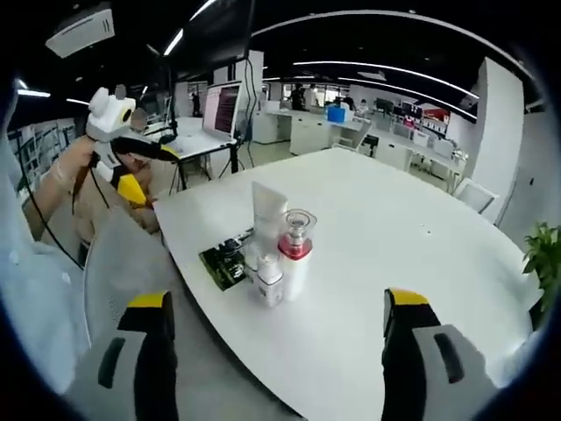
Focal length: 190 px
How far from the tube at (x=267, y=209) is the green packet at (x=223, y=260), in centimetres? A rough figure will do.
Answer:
18 centimetres
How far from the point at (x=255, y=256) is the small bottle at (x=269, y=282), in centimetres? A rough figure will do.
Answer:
4 centimetres
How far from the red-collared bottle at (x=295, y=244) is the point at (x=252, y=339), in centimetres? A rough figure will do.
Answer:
16 centimetres
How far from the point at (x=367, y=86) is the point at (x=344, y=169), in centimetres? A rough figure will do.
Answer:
505 centimetres
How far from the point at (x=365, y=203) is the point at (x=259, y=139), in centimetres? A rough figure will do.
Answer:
347 centimetres
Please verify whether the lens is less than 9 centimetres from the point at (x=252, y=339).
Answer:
no
